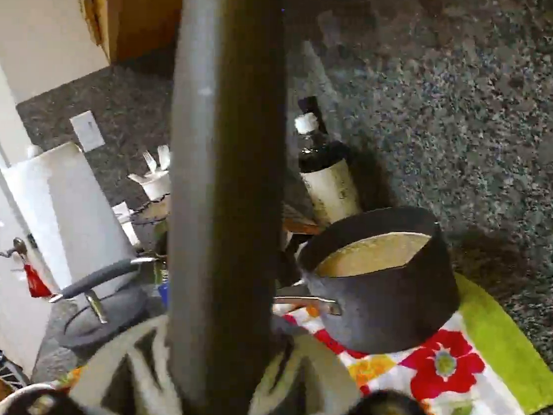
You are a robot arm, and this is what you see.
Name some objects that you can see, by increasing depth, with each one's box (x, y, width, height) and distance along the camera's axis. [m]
1. dark cooking pot: [297, 207, 162, 147]; 0.431 m
2. dark glass bottle: [295, 111, 66, 113]; 0.682 m
3. paper towel roll: [4, 142, 130, 154]; 0.843 m

